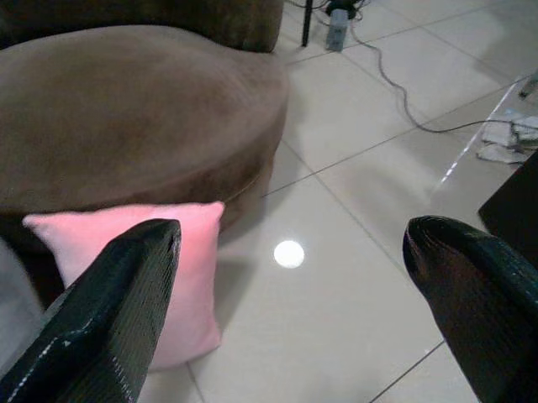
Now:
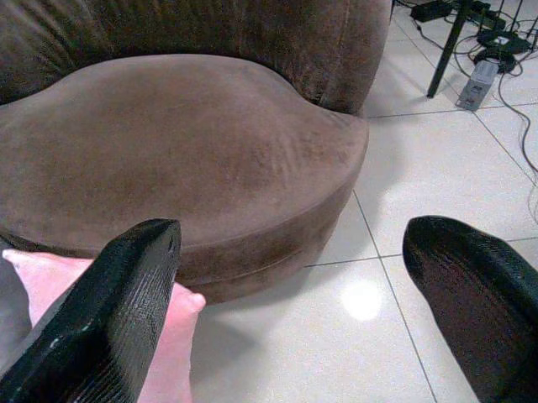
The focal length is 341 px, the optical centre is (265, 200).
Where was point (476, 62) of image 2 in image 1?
[329, 12]
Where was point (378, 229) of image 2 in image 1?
[304, 153]
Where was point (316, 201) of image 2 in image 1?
[272, 119]
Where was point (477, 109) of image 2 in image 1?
[342, 49]
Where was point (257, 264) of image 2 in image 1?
[237, 186]
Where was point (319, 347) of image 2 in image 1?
[295, 249]
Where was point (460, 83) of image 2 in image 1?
[323, 31]
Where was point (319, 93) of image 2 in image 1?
[241, 38]
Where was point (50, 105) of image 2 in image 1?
out of view
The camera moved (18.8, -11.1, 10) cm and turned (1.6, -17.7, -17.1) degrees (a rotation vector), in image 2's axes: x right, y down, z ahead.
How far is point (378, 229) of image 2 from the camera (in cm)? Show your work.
Same point in image 1: (304, 153)
Lens distortion: small
With the camera's turn undone = (304, 153) rotated by (-1.6, 17.7, 17.1) degrees = (429, 190)
Shift in x = 429 - 378 = 51 px
Pixels from centre = 429 - 265 = 164 px
Depth = (focal length * move right - pixels from centre * move ahead) / shift = (341 * 18.8 - 164 * 10) / 51 = (6410.8 - 1640) / 51 = 4770.8 / 51 = 93.5 cm
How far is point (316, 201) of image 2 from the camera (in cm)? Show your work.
Same point in image 1: (272, 119)
Lens distortion: small
With the camera's turn undone = (272, 119) rotated by (-1.6, 17.7, 17.1) degrees = (404, 146)
Shift in x = 404 - 316 = 88 px
Pixels from centre = 404 - 265 = 139 px
Depth = (focal length * move right - pixels from centre * move ahead) / shift = (341 * 18.8 - 139 * 10) / 88 = (6410.8 - 1390) / 88 = 5020.8 / 88 = 57.1 cm
